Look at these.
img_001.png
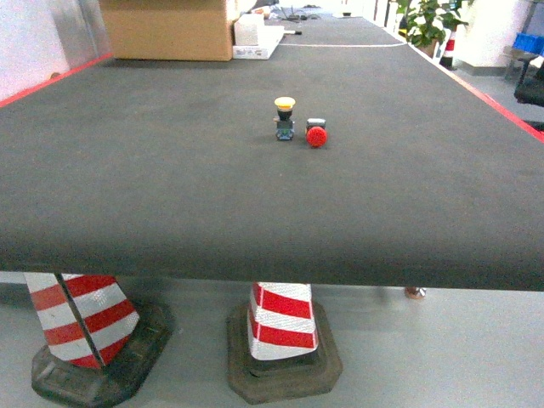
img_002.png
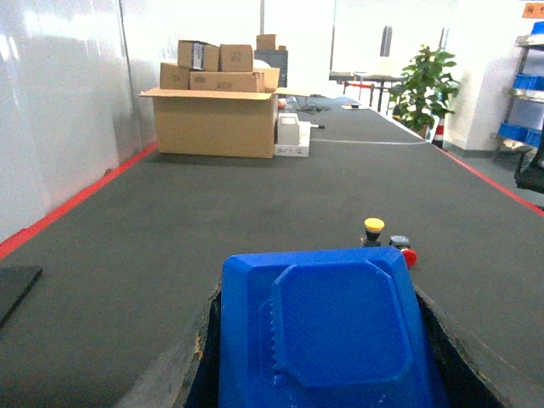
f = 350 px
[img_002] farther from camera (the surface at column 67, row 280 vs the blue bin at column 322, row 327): the surface at column 67, row 280
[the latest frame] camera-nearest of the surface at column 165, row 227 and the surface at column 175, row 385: the surface at column 175, row 385
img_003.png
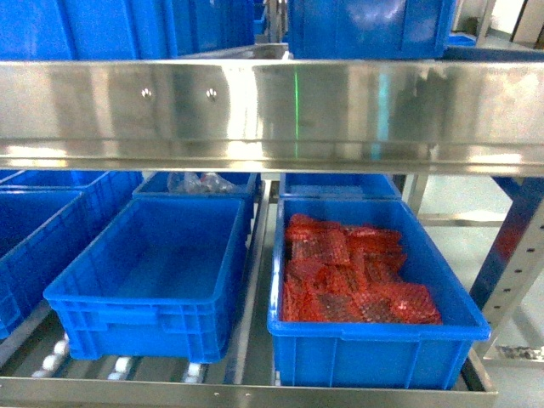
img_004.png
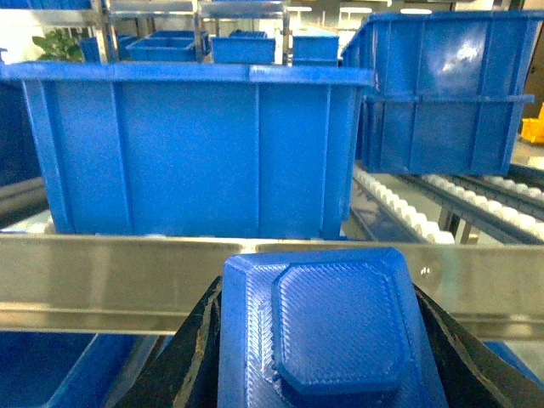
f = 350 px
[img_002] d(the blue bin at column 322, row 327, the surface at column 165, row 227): 79.8 centimeters
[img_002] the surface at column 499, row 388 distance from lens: 6.2 centimeters
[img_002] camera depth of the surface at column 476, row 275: 66.8 centimeters
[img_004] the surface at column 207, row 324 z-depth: 7.1 centimeters
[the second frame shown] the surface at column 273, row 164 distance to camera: 128.7 centimeters
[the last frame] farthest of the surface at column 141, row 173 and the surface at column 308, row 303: the surface at column 141, row 173
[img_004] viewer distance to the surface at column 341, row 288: 7.0 centimeters
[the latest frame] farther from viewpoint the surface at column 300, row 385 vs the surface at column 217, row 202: the surface at column 217, row 202
